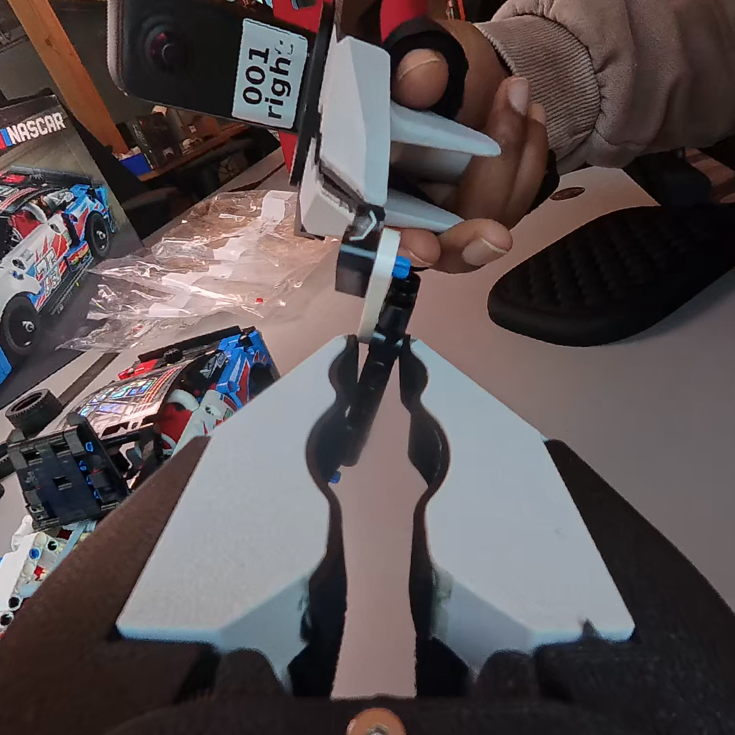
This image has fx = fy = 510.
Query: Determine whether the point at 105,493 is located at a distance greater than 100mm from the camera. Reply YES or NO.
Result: YES.
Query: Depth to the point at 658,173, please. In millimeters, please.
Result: Approximately 999mm.
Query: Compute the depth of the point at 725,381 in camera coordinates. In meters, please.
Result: Approximately 0.259m.
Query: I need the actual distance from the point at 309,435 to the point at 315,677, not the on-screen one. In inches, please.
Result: Approximately 5.7in.
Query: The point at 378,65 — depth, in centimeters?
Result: Approximately 15.1cm.
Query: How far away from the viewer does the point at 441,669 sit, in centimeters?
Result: Approximately 18.2cm.
